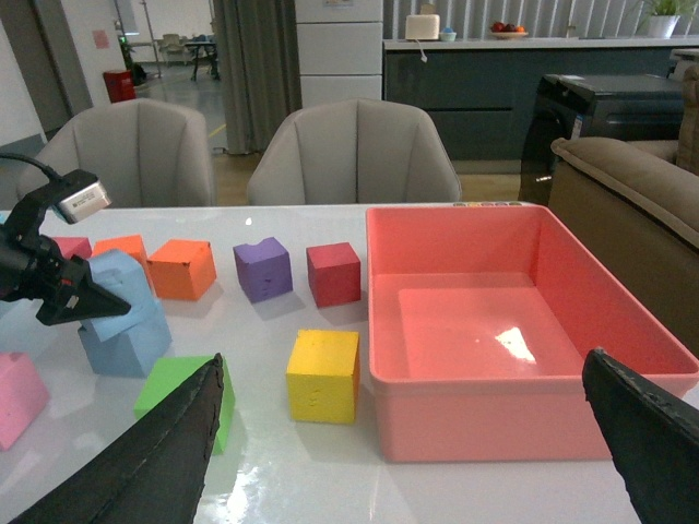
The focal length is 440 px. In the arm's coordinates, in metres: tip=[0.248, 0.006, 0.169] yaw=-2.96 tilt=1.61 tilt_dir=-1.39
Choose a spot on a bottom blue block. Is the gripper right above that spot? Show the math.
Bottom blue block: at (129, 347)
Spot straight below the gripper: below the image
Gap right in the image ≈ -0.241 m
Gap up in the image ≈ 0.271 m
Image right, in the arm's axes = (cos(yaw), sin(yaw)) = (cos(-2.96), sin(-2.96)) = (-0.984, -0.181)
Image up, in the arm's axes = (-sin(yaw), cos(yaw)) = (0.181, -0.984)
Move = gap right * image right + gap up * image up = -0.241 * (-0.984, -0.181) + 0.271 * (0.181, -0.984) = (0.286, -0.223) m
Target = tip + move = (0.248, 0.006) + (0.286, -0.223) = (0.534, -0.217) m
Distance to move = sqrt(0.286^2 + (-0.223)^2) = 0.363 m
Lined up (within 0.02 m)? 0.363 >= 0.02, so no
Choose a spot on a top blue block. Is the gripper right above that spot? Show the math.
Top blue block: at (116, 277)
Spot straight below the gripper: below the image
Gap right in the image ≈ -0.238 m
Gap up in the image ≈ 0.282 m
Image right, in the arm's axes = (cos(yaw), sin(yaw)) = (cos(-2.96), sin(-2.96)) = (-0.984, -0.181)
Image up, in the arm's axes = (-sin(yaw), cos(yaw)) = (0.181, -0.984)
Move = gap right * image right + gap up * image up = -0.238 * (-0.984, -0.181) + 0.282 * (0.181, -0.984) = (0.285, -0.234) m
Target = tip + move = (0.248, 0.006) + (0.285, -0.234) = (0.533, -0.228) m
Distance to move = sqrt(0.285^2 + (-0.234)^2) = 0.369 m
Lined up (within 0.02 m)? 0.369 >= 0.02, so no
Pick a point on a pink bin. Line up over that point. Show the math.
Pink bin: at (492, 403)
Spot straight below the gripper: below the image
Gap right in the image ≈ 0.090 m
Gap up in the image ≈ 0.160 m
Image right, in the arm's axes = (cos(yaw), sin(yaw)) = (cos(-2.96), sin(-2.96)) = (-0.984, -0.181)
Image up, in the arm's axes = (-sin(yaw), cos(yaw)) = (0.181, -0.984)
Move = gap right * image right + gap up * image up = 0.090 * (-0.984, -0.181) + 0.160 * (0.181, -0.984) = (-0.060, -0.174) m
Target = tip + move = (0.248, 0.006) + (-0.060, -0.174) = (0.188, -0.168) m
Distance to move = sqrt((-0.060)^2 + (-0.174)^2) = 0.184 m
Already lined up (within 0.02 m)? 0.184 >= 0.02, so no
